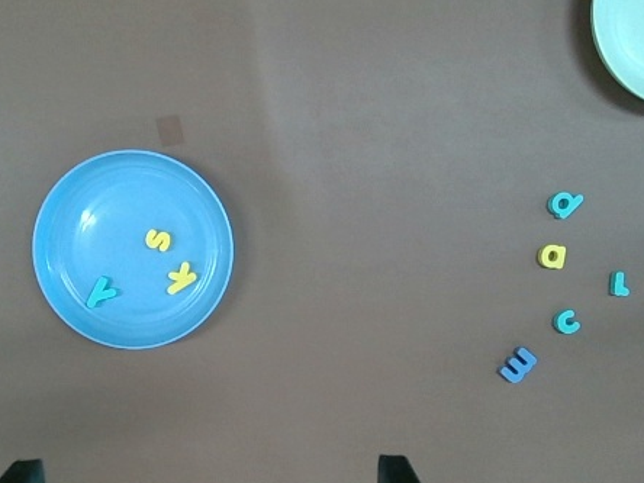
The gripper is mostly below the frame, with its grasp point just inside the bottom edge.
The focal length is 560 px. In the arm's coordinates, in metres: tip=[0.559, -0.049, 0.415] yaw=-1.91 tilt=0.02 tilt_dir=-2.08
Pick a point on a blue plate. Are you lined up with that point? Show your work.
Blue plate: at (105, 282)
Spot straight below the gripper: (233, 279)
Gap right in the picture ≈ -0.131 m
Gap up in the picture ≈ 0.002 m
Picture right, in the arm's axes = (cos(yaw), sin(yaw)) = (cos(-1.91), sin(-1.91)) = (-0.333, -0.943)
Picture up, in the arm's axes = (-sin(yaw), cos(yaw)) = (0.943, -0.333)
Move = gap right × picture right + gap up × picture up = -0.131 × (-0.333, -0.943) + 0.002 × (0.943, -0.333) = (0.046, 0.123) m
New position = tip + move = (0.559, -0.049) + (0.046, 0.123) = (0.605, 0.074) m
Distance to move = √(0.046² + 0.123²) = 0.131 m
Lined up (within 0.02 m)? 0.131 ≥ 0.02, so no
